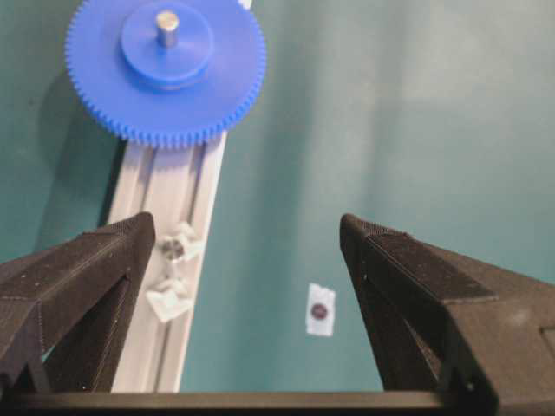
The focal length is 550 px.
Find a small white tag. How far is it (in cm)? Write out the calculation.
Location: (321, 307)
Endpoints: (319, 335), (321, 287)
Size in pixels = sqrt((321 - 319)^2 + (335 - 287)^2) = 48 px
Actual size: about 3.0 cm
Depth = focal length * actual size / size in pixels = 550 * 3.0 / 48 = 34.4 cm
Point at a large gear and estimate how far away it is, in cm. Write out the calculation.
Location: (160, 94)
Endpoints: (68, 74), (264, 74)
Size in pixels = 264 - 68 = 196 px
Actual size: about 11.4 cm
Depth = focal length * actual size / size in pixels = 550 * 11.4 / 196 = 32.0 cm
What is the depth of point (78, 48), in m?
0.32
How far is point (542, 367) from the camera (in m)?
0.09
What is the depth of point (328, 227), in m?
0.37
